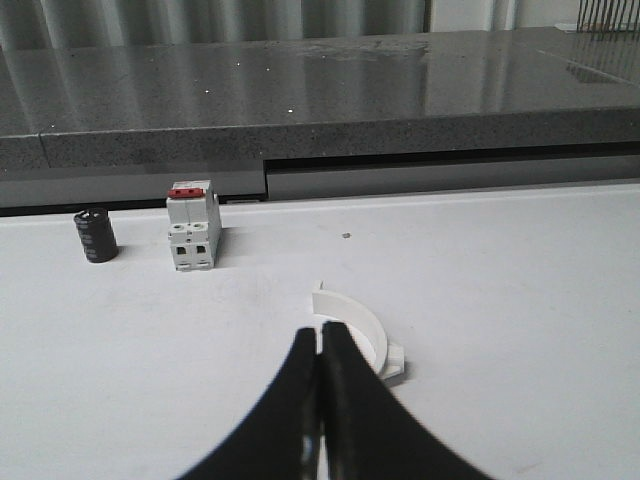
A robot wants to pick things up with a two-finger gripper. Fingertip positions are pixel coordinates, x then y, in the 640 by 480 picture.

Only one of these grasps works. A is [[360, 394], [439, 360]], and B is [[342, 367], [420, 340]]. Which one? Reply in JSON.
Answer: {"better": "B", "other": "slips"}

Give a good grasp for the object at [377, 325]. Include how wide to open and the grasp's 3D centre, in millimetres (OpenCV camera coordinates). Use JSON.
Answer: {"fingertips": [[340, 341], [394, 321]], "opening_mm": 49, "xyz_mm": [35, 81, 389]}

